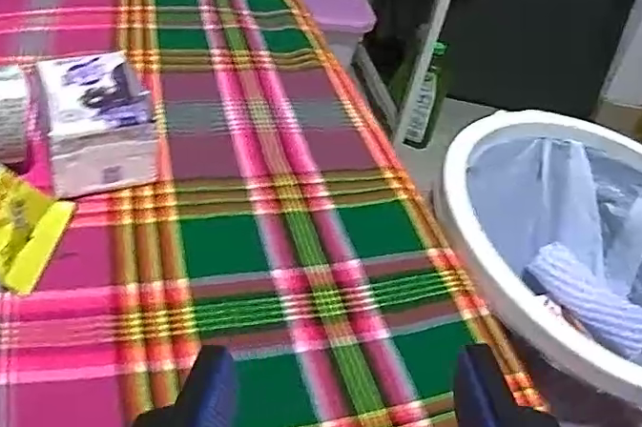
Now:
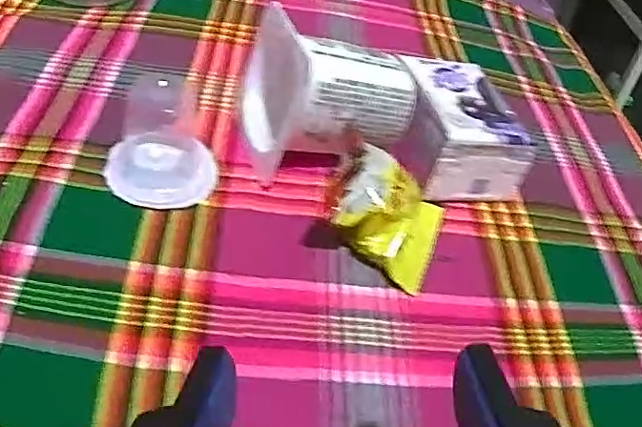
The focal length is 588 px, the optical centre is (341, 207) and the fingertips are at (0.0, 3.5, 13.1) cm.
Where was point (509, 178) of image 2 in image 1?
[141, 160]
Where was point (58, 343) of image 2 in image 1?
out of view
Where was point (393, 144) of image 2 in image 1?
[20, 152]
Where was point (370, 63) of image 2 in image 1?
out of view
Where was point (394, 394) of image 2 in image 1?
out of view
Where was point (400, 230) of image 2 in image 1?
[4, 235]
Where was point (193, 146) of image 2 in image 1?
out of view
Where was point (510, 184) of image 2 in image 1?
[146, 166]
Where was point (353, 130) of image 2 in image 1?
out of view
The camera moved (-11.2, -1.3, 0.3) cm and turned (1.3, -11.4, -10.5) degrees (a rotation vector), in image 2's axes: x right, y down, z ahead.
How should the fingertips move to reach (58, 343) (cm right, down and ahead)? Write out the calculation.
Same point in image 1: out of view, so can't triangulate
Estimated depth ≈ 16.9 cm
Right of the camera ≈ -9.0 cm
Down from the camera ≈ 4.4 cm
From the fingertips = (right, down, depth) - fingertips = (-9.0, 4.4, 16.9) - (0.0, 3.5, 13.1) = (-9.0, 0.9, 3.8) cm
If I closed now, would that point be between the fingertips? no
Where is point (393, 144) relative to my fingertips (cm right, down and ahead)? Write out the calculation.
Same point in image 1: (20, 152)
Lens distortion: too large to triangulate
Estimated depth ≈ 25.9 cm
Right of the camera = (x - centre x) · depth / focal length = (393 - 341) · 25.9 / 588 = 2.3 cm
Down from the camera = (y - centre y) · depth / focal length = (144 - 207) · 25.9 / 588 = -2.8 cm
From the fingertips = (right, down, depth) - fingertips = (2.3, -2.8, 25.9) - (0.0, 3.5, 13.1) = (2.3, -6.3, 12.8) cm
If I closed now, would that point be between the fingertips? no
